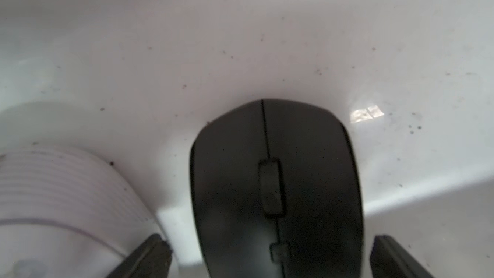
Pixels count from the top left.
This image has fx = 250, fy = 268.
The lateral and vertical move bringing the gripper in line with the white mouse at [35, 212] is 0.07 metres to the left and 0.03 metres up.
